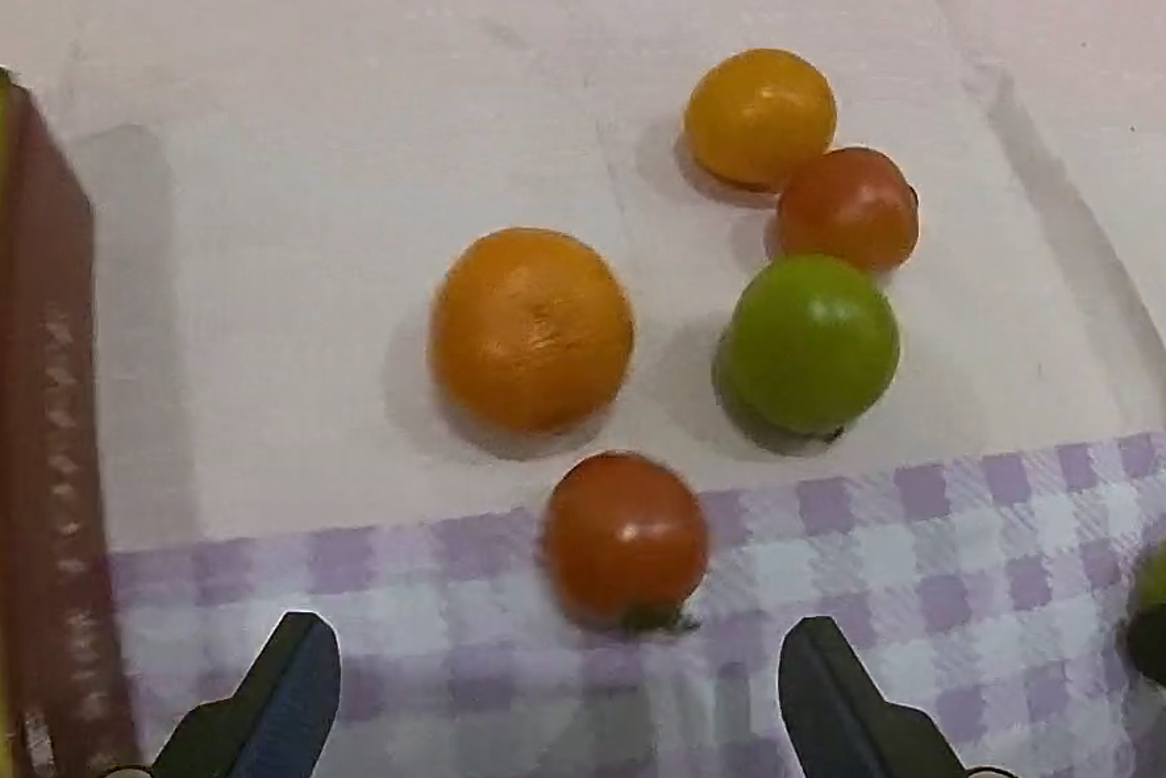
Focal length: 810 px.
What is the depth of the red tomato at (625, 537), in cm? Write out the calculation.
Real size ≈ 3.0 cm
Edge pixels: (617, 622), (633, 455)
Apparent size = √((633 - 617)² + (622 - 455)²) = 168 px
Depth = focal length · real size / apparent size = 810 · 3.0 / 168 = 14.5 cm
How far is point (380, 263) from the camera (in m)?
0.181
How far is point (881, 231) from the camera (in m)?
0.172
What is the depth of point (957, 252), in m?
0.198
